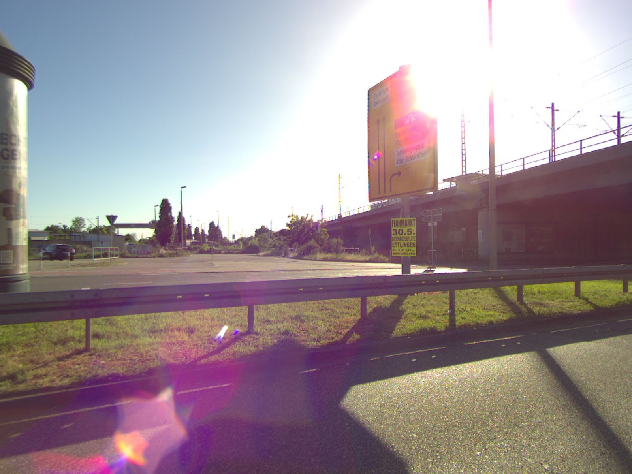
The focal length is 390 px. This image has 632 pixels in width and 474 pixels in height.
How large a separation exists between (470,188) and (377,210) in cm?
2710

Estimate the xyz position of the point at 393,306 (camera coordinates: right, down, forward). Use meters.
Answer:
(1.38, 1.19, 7.00)

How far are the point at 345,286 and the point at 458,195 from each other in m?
38.8

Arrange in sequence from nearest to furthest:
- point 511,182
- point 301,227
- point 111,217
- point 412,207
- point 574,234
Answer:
point 111,217, point 511,182, point 574,234, point 412,207, point 301,227

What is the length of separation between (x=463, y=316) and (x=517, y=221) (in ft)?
117

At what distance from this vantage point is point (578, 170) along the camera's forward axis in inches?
1059

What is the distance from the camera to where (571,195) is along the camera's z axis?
33.9 m

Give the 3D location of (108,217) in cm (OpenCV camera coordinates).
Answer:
(-1474, -135, 2710)

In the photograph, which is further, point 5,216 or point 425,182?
point 425,182

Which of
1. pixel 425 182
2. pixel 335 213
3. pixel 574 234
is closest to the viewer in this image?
pixel 425 182

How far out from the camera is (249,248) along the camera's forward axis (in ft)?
256

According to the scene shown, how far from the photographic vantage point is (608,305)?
7.87 m

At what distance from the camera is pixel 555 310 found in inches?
280

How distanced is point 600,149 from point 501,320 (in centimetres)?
2285

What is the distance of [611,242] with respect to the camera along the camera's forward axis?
42283mm

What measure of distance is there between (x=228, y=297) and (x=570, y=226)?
1746 inches

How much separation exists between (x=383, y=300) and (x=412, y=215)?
51884 mm

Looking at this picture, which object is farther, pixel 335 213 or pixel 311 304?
pixel 335 213

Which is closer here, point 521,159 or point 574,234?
point 521,159

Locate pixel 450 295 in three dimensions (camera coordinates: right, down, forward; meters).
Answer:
(2.50, 1.05, 7.33)

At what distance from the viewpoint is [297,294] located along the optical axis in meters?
5.37

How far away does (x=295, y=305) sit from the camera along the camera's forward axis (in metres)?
6.58

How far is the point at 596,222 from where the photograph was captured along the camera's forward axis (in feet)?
136
